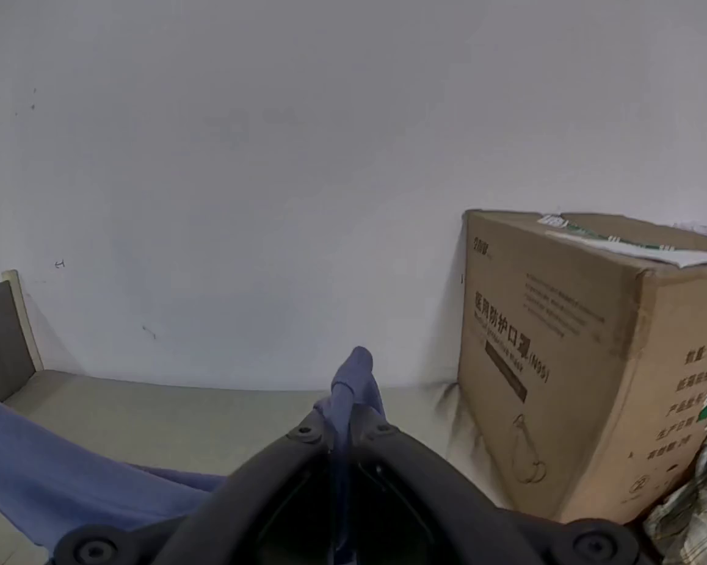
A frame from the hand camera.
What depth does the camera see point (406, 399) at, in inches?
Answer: Around 36.2 in.
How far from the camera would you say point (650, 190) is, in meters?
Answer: 0.807 m or so.
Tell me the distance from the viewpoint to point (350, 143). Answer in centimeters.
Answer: 79.8 cm.
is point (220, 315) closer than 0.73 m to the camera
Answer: No.
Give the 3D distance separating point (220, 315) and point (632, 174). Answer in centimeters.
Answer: Somewhere around 129.7 cm.
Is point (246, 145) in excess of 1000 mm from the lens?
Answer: No.
